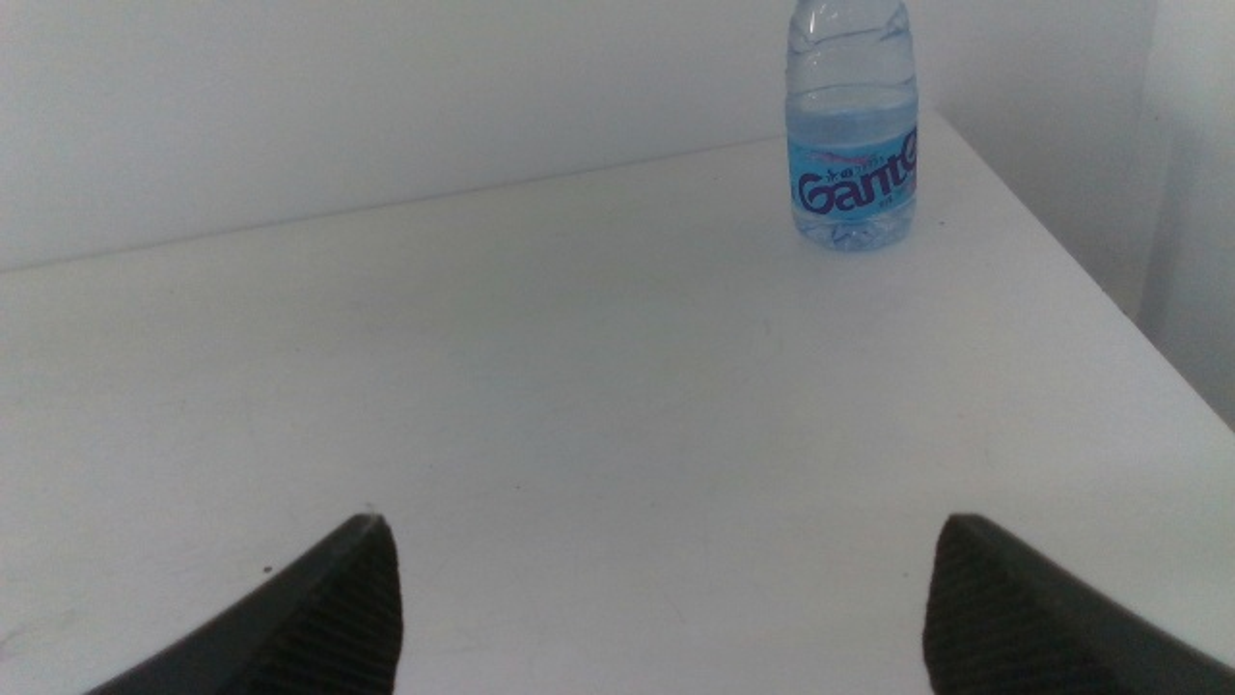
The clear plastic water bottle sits 42.3 centimeters from the camera.
